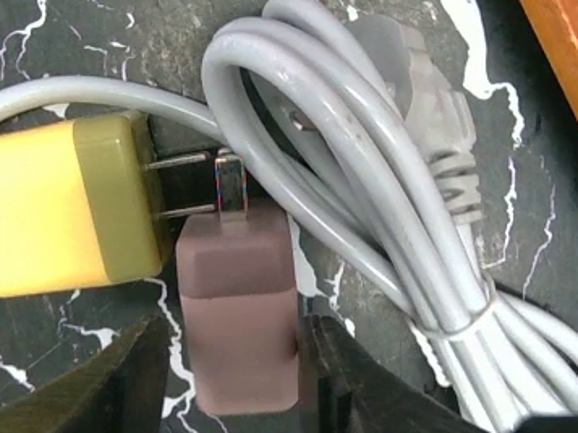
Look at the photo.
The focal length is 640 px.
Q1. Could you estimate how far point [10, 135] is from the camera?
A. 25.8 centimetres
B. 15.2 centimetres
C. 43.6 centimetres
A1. B.

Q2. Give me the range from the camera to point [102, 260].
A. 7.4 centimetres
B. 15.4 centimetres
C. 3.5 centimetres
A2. B.

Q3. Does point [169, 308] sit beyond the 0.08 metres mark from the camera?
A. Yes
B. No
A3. A.

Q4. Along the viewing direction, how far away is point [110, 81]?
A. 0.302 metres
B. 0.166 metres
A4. B.

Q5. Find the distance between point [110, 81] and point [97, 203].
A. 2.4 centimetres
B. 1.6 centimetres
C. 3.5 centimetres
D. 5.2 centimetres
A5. C.

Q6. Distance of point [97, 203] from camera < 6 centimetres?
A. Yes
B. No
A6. B.

